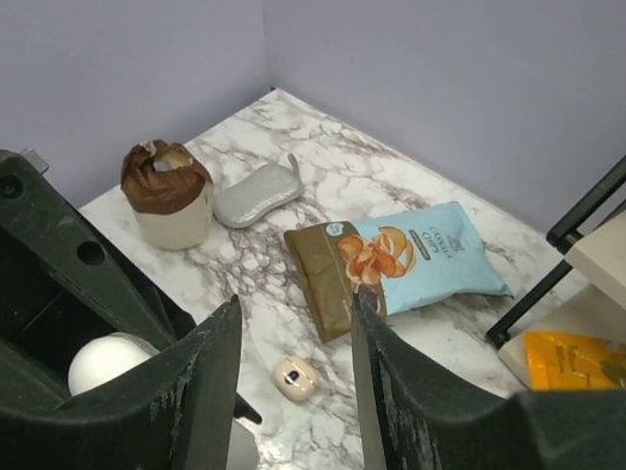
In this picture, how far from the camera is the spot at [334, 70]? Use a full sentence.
The distance between the camera and the spot at [334, 70] comes out to 859 mm.
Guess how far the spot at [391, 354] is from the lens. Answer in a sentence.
Measured from the camera, the spot at [391, 354] is 97 mm away.
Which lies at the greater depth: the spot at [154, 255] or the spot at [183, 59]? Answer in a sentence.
Of the spot at [154, 255] and the spot at [183, 59], the more distant from the viewpoint is the spot at [183, 59].
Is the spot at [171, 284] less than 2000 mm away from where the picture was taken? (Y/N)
Y
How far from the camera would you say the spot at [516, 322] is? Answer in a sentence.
The estimated depth of the spot at [516, 322] from the camera is 627 mm.
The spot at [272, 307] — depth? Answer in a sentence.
The image puts the spot at [272, 307] at a depth of 653 mm.
